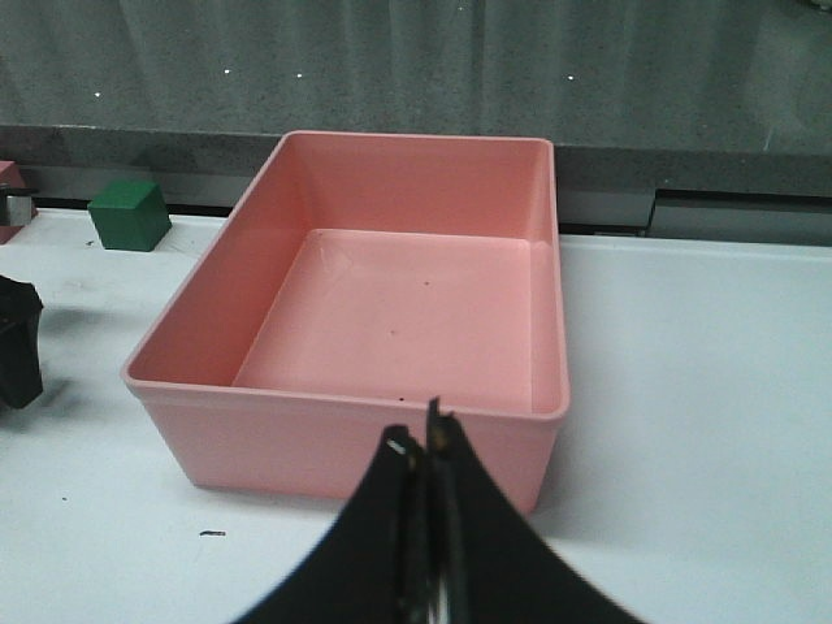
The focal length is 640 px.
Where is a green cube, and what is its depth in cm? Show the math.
Position in the image: (128, 211)
Opposite edges: (130, 181), (130, 250)
Apparent span = 250 - 181 = 69 px
Physical span: about 6.6 cm
Distance from the camera = focal length * physical span / apparent span = 640 * 6.6 / 69 = 61.2 cm
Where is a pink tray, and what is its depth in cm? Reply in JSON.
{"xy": [380, 276], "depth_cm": 57.1}
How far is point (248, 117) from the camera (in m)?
0.626
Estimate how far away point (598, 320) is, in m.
0.524
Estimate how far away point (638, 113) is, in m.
0.607
